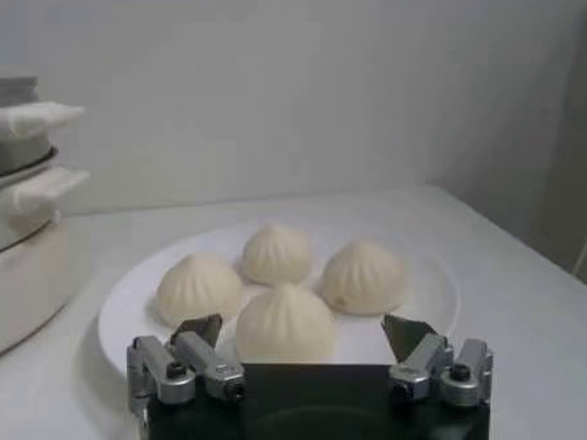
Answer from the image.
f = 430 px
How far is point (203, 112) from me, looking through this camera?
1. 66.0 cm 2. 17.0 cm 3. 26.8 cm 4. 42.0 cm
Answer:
1
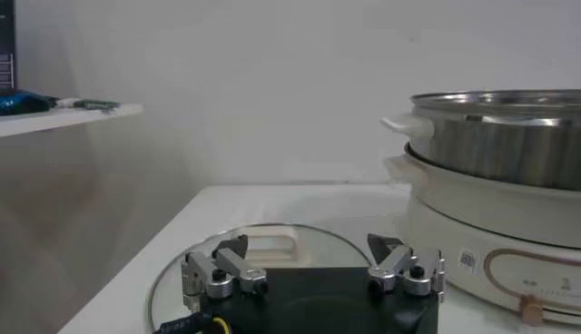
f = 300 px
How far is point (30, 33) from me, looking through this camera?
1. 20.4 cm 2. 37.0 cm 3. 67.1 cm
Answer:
3
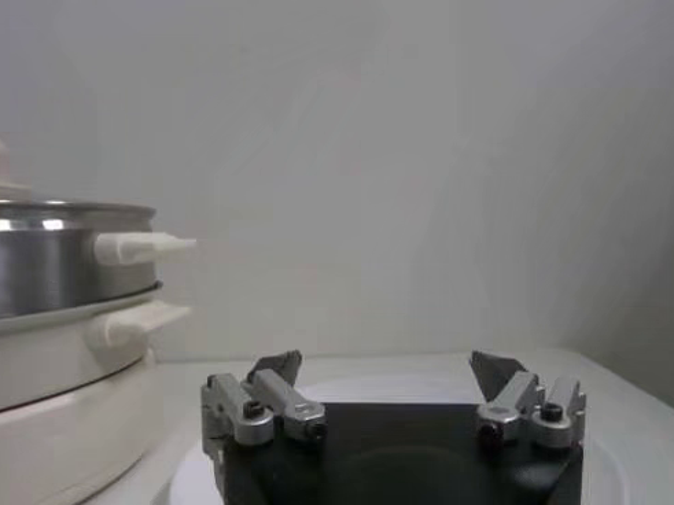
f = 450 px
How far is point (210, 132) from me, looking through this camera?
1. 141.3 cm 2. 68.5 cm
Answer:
2
